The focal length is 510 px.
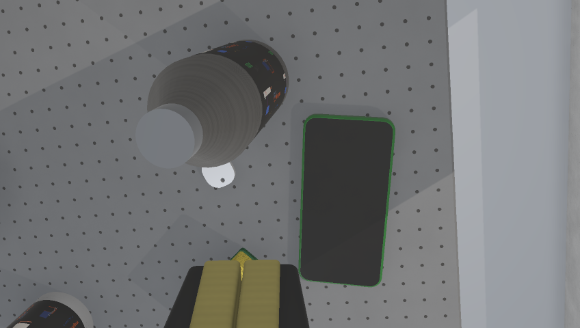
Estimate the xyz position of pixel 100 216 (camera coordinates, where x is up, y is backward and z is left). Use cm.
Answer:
(-5.0, -48.3, 18.0)

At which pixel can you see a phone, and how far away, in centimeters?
(345, 198), 43.2 centimeters

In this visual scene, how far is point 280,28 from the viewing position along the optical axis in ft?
1.326

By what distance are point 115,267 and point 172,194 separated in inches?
4.05

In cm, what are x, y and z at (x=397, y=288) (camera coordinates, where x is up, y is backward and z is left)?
(-11.3, -46.0, -9.7)

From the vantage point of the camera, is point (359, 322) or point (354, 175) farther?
point (359, 322)

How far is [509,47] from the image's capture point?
3.573 feet

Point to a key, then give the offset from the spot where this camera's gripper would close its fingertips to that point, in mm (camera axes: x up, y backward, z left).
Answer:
[218,174], offset (20, -345, 54)

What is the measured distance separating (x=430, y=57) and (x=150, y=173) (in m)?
0.261

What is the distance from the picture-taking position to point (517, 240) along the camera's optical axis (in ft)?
4.000

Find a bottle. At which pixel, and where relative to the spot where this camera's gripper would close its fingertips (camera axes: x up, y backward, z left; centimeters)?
(211, 105), offset (6.0, -16.7, 3.3)

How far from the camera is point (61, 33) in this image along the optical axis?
0.432 meters

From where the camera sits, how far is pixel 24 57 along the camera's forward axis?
44.4 centimetres

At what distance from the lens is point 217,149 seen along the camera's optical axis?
0.926 ft

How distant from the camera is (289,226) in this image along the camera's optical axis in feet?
1.498

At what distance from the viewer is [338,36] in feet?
1.311

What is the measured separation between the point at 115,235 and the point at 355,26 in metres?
0.294

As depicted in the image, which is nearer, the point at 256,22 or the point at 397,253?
the point at 256,22

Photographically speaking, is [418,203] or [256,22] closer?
[256,22]

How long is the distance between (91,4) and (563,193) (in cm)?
110.7
